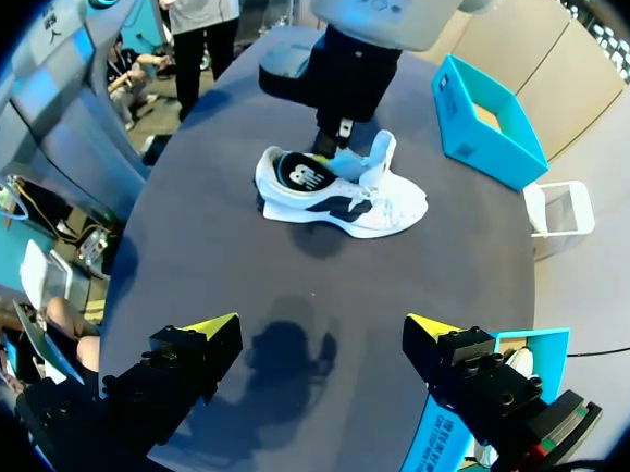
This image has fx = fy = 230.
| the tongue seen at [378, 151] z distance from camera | 280 millimetres. |
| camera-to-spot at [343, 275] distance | 365 millimetres. |
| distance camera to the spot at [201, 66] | 1584 millimetres. |
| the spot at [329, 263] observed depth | 370 millimetres. |
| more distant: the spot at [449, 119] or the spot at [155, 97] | The spot at [155, 97]. |
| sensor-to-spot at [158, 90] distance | 1544 millimetres. |
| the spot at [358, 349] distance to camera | 328 millimetres. |
